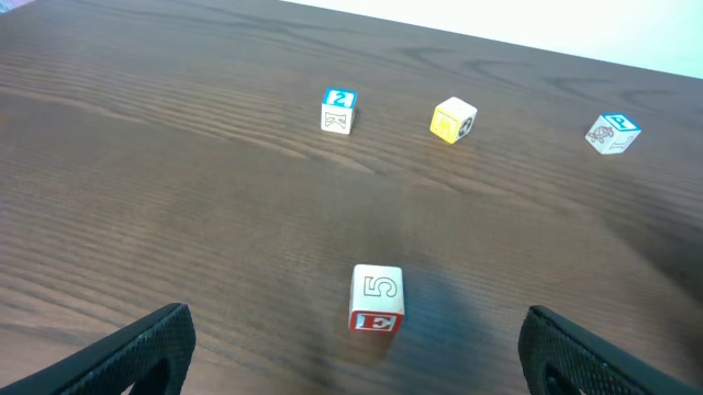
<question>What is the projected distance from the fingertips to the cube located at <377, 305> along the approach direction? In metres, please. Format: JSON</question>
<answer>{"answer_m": 0.083}</answer>
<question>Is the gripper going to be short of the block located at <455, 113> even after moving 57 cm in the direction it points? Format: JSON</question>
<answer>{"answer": false}</answer>
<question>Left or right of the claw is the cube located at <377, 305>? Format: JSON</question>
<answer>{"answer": "right"}</answer>
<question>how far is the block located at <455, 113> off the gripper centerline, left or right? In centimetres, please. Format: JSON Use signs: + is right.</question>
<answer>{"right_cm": 9.7}</answer>
